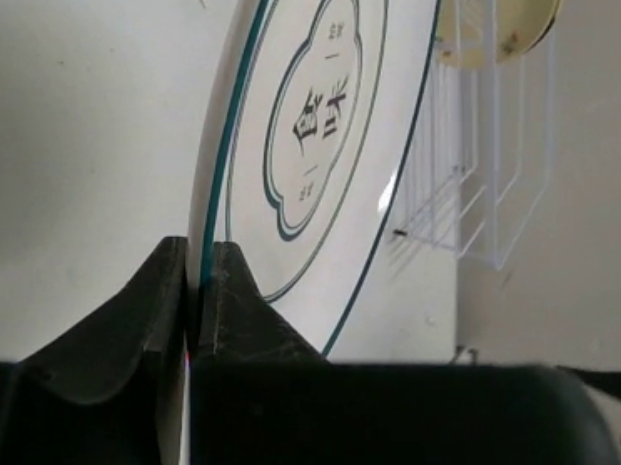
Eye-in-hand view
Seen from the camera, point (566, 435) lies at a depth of 3.4cm.
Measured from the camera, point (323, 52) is 20.3cm away.
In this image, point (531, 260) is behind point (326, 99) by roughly 81.5cm.
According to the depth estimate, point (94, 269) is 35.3cm from the camera.
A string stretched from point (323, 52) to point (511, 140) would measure 84.0cm.
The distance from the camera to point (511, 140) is 98.9cm.
